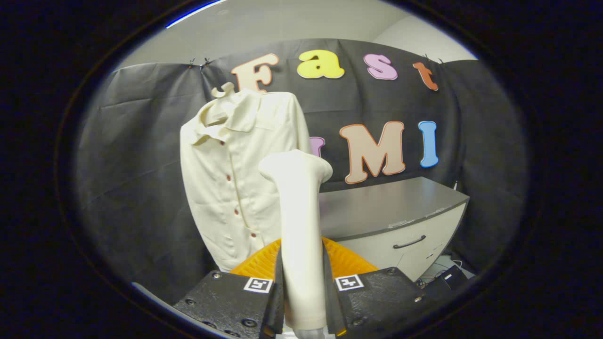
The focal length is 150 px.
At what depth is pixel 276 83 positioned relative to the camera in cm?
61.5

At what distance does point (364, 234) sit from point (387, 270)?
0.297 m

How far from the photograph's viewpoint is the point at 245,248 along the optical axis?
38.8 centimetres

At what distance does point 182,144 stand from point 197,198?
0.207 meters

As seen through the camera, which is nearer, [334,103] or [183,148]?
[183,148]

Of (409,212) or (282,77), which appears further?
(282,77)

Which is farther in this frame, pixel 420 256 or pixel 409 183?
pixel 409 183

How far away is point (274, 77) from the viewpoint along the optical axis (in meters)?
0.606

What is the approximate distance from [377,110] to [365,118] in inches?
3.45

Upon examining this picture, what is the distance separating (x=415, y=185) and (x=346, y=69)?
721 mm

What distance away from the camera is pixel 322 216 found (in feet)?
1.451

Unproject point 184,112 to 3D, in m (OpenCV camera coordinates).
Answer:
(-0.596, -0.356, 0.518)

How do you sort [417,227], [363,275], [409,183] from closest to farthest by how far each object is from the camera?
[363,275], [417,227], [409,183]

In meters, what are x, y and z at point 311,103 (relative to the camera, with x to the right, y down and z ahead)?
(0.028, -0.382, 0.643)

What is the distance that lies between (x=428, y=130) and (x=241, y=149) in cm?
94.7

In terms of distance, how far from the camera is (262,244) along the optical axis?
370 mm

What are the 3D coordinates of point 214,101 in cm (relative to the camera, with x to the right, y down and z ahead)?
(-28.0, -25.9, 35.9)

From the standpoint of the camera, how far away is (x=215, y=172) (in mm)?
366

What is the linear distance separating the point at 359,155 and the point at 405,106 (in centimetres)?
43.3

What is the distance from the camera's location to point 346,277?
0.211ft

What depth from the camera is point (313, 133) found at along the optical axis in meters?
0.682

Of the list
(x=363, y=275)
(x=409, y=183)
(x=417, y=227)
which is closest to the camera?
(x=363, y=275)

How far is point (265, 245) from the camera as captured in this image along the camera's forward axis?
37.2cm
